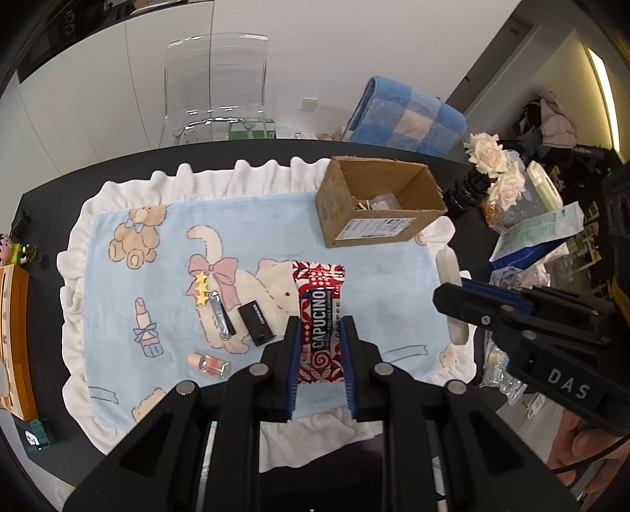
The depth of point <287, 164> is 17.9 inches.
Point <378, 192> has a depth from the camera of 17.1 inches.
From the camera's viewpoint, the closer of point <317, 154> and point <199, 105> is point <317, 154>.
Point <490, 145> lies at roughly 14.8 inches from the camera.
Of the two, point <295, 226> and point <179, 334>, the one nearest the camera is point <179, 334>.
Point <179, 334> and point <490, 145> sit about 26.3 inches from each other.
